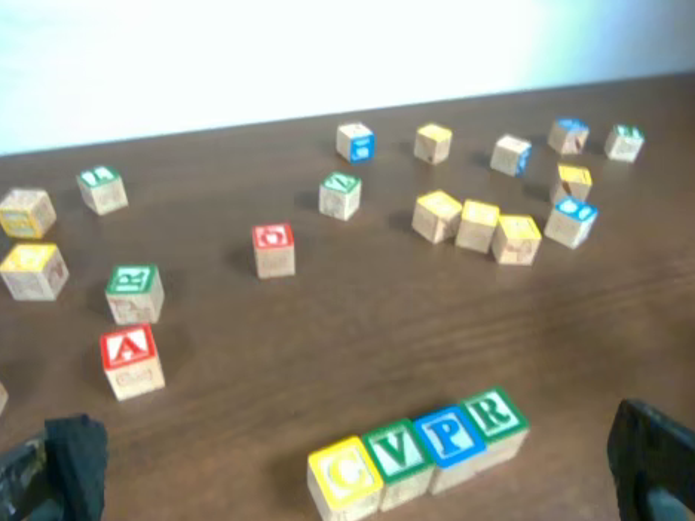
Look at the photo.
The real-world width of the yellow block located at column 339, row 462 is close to 2.8 centimeters.
